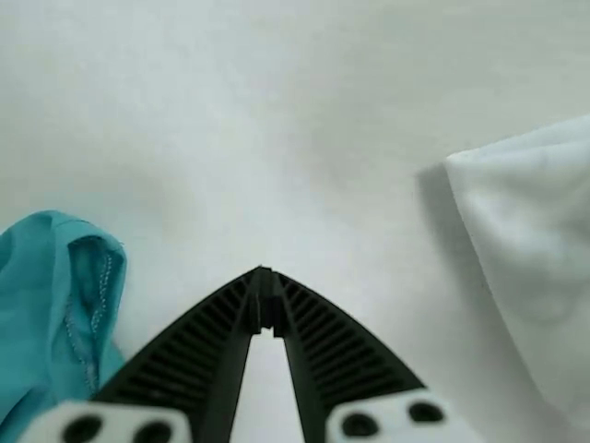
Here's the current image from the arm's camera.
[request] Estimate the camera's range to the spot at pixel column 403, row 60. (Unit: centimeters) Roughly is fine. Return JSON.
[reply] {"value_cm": 16}
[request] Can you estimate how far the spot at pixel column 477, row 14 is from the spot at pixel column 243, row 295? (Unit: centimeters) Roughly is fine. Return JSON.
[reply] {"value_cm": 13}
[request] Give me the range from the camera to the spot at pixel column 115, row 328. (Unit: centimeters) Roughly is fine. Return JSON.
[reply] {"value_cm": 20}
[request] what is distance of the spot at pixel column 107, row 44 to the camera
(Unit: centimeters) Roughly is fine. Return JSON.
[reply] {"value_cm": 16}
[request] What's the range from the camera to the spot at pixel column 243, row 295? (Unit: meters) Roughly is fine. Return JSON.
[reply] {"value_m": 0.12}
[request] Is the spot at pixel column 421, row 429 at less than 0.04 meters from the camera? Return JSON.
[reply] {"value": false}
